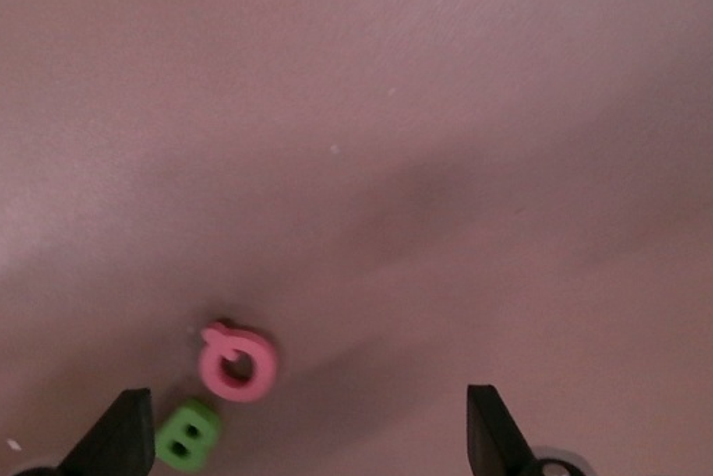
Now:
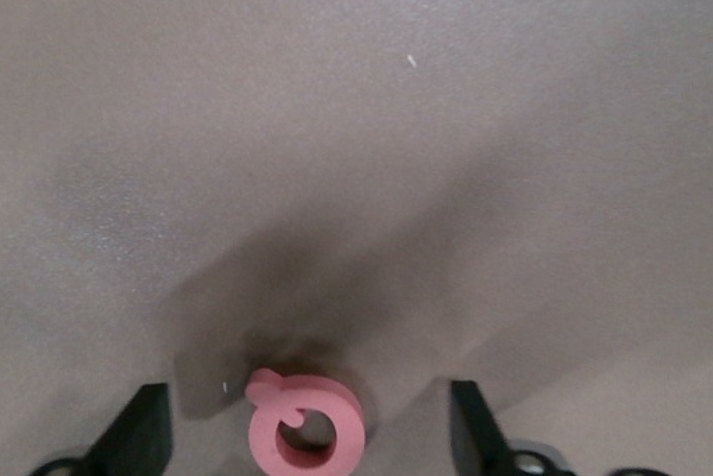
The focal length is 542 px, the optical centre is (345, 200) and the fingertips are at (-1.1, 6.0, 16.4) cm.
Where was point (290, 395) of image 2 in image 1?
[230, 340]
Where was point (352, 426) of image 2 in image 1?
[268, 364]
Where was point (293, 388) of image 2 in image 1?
[233, 336]
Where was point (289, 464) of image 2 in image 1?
[223, 383]
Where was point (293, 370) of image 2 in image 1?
[235, 324]
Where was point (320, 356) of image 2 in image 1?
[256, 314]
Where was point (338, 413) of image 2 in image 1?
[260, 355]
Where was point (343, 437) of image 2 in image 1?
[262, 371]
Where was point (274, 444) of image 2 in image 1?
[215, 370]
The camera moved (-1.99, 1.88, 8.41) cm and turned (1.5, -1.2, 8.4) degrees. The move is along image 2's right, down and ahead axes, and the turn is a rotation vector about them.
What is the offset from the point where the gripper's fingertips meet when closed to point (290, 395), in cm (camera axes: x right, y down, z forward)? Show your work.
Same point in image 1: (230, 340)
Lens distortion: small
Without the rotation = (230, 340) rotated by (-1.5, 1.2, -8.4) degrees = (264, 369)
Disparity in x = 264 - 290 = -26 px
Pixels from centre = 264 - 345 = -81 px
Depth = (focal length * move right - pixels from centre * move ahead) / disparity = (542 * (-1.99) - (-81) * 8.41) / (-26) = (-1078.58 - (-681.21)) / (-26) = -397.37 / (-26) = 15.3 cm
Right of the camera = (x - centre x) * depth / focal length = (290 - 345) * 15.3 / 542 = -1.6 cm
Down from the camera = (y - centre y) * depth / focal length = (395 - 200) * 15.3 / 542 = 5.5 cm
Offset = (right, down, depth) - fingertips = (-1.6, 5.5, 15.3) - (-1.1, 6.0, 16.4) = (-0.5, -0.5, -1.1) cm
Between the fingers? yes
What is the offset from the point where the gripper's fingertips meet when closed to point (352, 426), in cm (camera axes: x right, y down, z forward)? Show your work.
Same point in image 1: (268, 364)
Lens distortion: small
Without the rotation = (268, 364) rotated by (-1.5, 1.2, -8.4) degrees = (305, 388)
Disparity in x = 305 - 352 = -47 px
Pixels from centre = 305 - 345 = -40 px
Depth = (focal length * move right - pixels from centre * move ahead) / disparity = (542 * (-1.99) - (-40) * 8.41) / (-47) = (-1078.58 - (-336.4)) / (-47) = -742.18 / (-47) = 15.8 cm
Right of the camera = (x - centre x) * depth / focal length = (352 - 345) * 15.8 / 542 = 0.2 cm
Down from the camera = (y - centre y) * depth / focal length = (426 - 200) * 15.8 / 542 = 6.6 cm
Offset = (right, down, depth) - fingertips = (0.2, 6.6, 15.8) - (-1.1, 6.0, 16.4) = (1.3, 0.6, -0.6) cm
Between the fingers? yes
